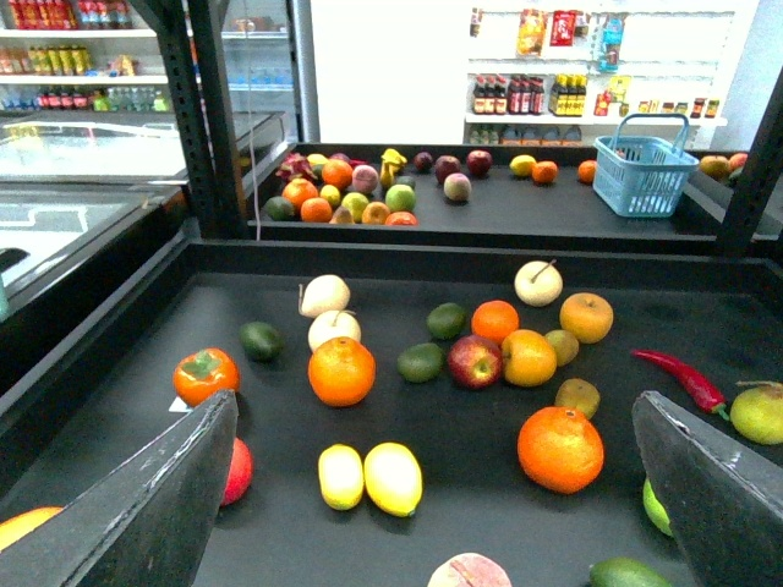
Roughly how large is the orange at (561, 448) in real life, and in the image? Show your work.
Actual span ≈ 9.4 cm
Edges: (531, 479), (588, 422)
Span in pixels = √((588 − 531)² + (479 − 422)²) = 81 px
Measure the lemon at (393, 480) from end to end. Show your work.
Actual span ≈ 8.0 cm
Edges: (393, 443), (393, 515)
Span in pixels = 515 − 443 = 72 px
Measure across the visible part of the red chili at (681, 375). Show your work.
Actual span ≈ 14.2 cm
Edges: (648, 349), (726, 411)
Span in pixels = √((726 − 648)² + (411 − 349)²) = 100 px
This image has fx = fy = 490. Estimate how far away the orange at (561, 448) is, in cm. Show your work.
Distance from the camera = focal length × actual span / span in pixels = 490 × 9.4 / 81 = 56.9 cm
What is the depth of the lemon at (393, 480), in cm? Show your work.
Distance from the camera = focal length × actual span / span in pixels = 490 × 8.0 / 72 = 54.4 cm
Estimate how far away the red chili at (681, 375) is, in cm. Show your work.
Distance from the camera = focal length × actual span / span in pixels = 490 × 14.2 / 100 = 69.6 cm
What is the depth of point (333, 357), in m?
0.683
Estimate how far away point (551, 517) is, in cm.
55.0
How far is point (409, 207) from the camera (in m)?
1.349
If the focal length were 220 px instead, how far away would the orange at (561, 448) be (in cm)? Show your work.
Distance from the camera = focal length × actual span / span in pixels = 220 × 9.4 / 81 = 25.5 cm
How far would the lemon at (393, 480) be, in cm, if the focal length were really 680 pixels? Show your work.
Distance from the camera = focal length × actual span / span in pixels = 680 × 8.0 / 72 = 75.6 cm
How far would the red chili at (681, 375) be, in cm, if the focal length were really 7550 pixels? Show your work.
Distance from the camera = focal length × actual span / span in pixels = 7550 × 14.2 / 100 = 1072.1 cm
